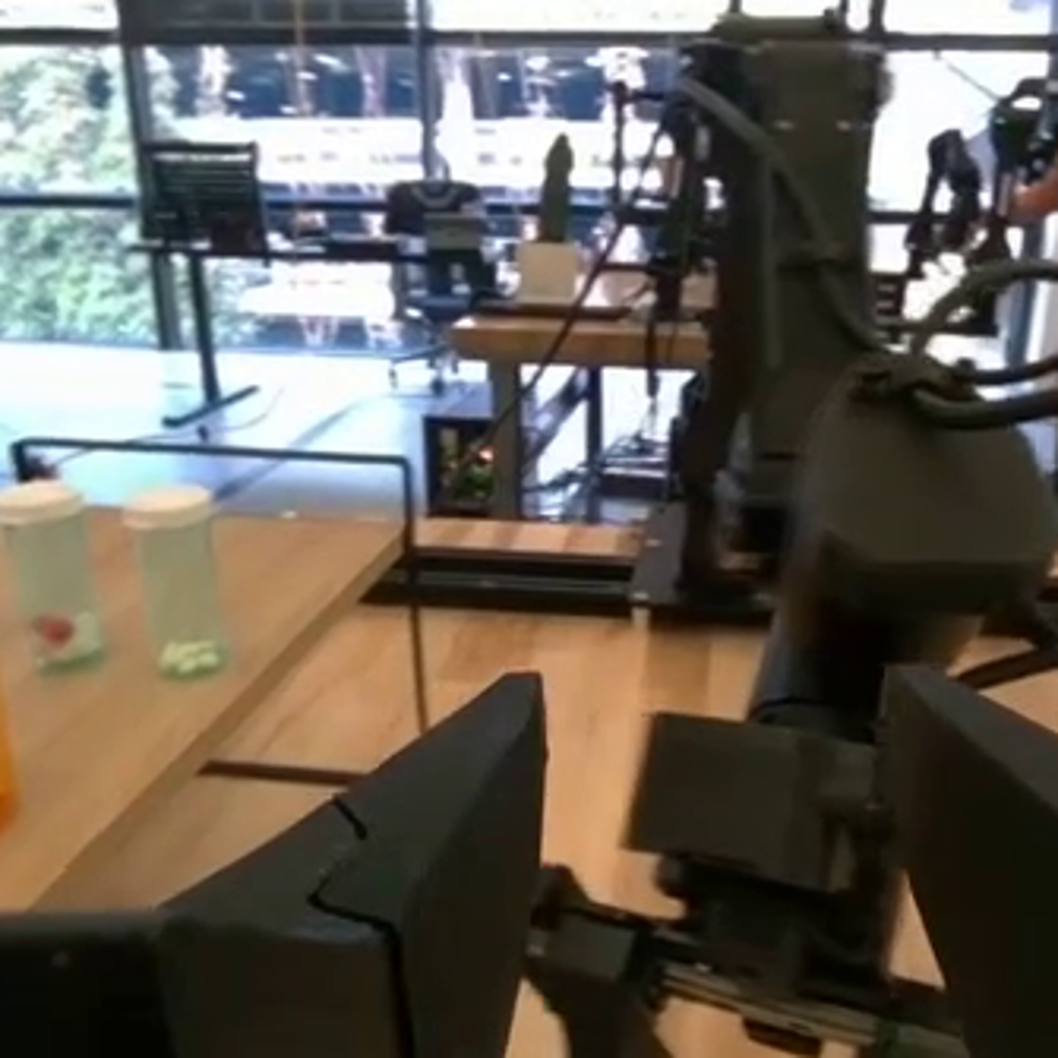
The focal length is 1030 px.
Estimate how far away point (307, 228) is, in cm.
387.7
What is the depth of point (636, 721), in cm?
60.7
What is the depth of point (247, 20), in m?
3.747
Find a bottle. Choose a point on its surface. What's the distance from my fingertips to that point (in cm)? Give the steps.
Where the fingertips would meet: pixel (712, 716), depth ≈ 11.0 cm
Bottle: pixel (42, 510), depth ≈ 33.0 cm
Forward = object depth - fingertip depth = 33.0 - 11.0 = 22.0 cm
Right of the fingertips ≈ -19.7 cm
Down from the fingertips ≈ -2.8 cm
Total distance = √(forward² + right² + down²) = √(22.0² + (-19.7)² + (-2.8)²) = 29.7 cm
